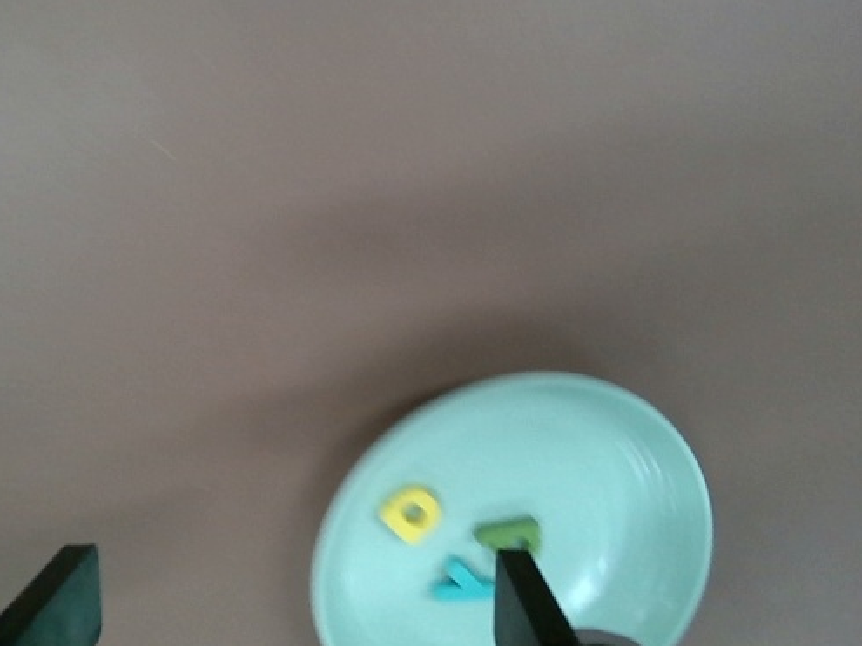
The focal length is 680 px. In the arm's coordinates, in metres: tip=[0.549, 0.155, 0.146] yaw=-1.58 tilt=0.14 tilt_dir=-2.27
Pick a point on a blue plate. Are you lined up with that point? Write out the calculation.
Blue plate: pixel (554, 464)
Going straight down, the gripper lands at: (284, 383)
Offset right in the picture: about 0.130 m
Offset up in the picture: about -0.046 m
Picture right, in the arm's axes = (cos(yaw), sin(yaw)) = (cos(-1.58), sin(-1.58)) = (-0.009, -1.000)
Picture up, in the arm's axes = (-sin(yaw), cos(yaw)) = (1.000, -0.009)
Move = offset right * picture right + offset up * picture up = 0.130 * (-0.009, -1.000) + (-0.046) * (1.000, -0.009) = (-0.047, -0.130) m
New position = tip + move = (0.549, 0.155) + (-0.047, -0.130) = (0.502, 0.025) m
Distance to move = sqrt((-0.047)^2 + (-0.130)^2) = 0.138 m
Lined up (within 0.02 m)? 0.138 >= 0.02, so no
